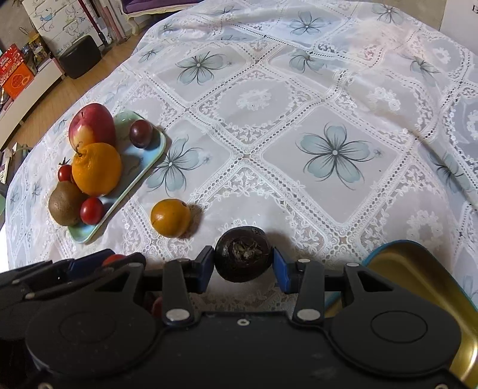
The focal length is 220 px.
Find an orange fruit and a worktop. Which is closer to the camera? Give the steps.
Orange fruit: pixel (170, 217), depth ≈ 18.7 cm
Worktop: pixel (344, 90), depth ≈ 24.1 cm
Depths: 18.7 < 24.1
Closer: orange fruit
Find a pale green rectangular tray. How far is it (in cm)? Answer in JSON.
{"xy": [155, 150], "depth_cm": 26.7}
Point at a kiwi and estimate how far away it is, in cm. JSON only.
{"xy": [64, 203], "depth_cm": 21.1}
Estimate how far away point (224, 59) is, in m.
0.296
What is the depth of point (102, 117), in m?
0.239
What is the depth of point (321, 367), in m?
0.037
